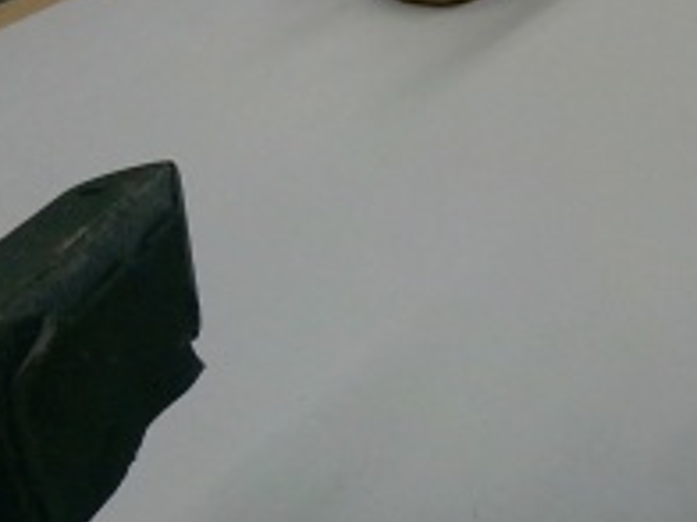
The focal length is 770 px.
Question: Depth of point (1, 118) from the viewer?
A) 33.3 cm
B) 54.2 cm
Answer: A) 33.3 cm

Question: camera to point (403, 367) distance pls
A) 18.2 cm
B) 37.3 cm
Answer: A) 18.2 cm

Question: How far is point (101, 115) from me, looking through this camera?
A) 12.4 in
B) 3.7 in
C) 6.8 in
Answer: A) 12.4 in

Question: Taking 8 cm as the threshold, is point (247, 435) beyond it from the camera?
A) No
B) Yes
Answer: B) Yes

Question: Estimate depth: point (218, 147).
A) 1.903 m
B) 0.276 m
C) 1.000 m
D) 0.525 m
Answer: B) 0.276 m

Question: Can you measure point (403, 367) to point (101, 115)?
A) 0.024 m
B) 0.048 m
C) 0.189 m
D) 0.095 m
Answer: C) 0.189 m

